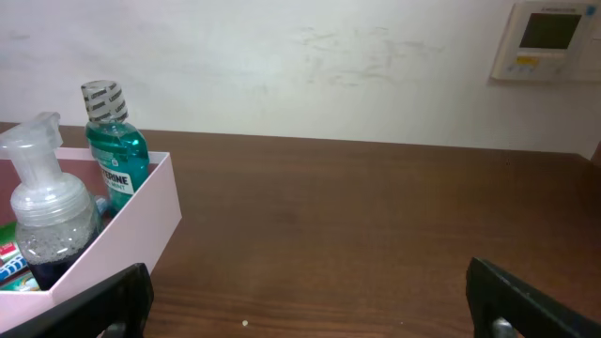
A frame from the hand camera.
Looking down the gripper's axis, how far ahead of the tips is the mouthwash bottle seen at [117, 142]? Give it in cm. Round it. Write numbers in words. Twenty-one centimetres.
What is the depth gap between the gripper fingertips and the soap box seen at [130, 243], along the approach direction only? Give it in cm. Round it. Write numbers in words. Fourteen centimetres.
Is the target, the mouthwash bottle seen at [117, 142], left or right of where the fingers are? Left.
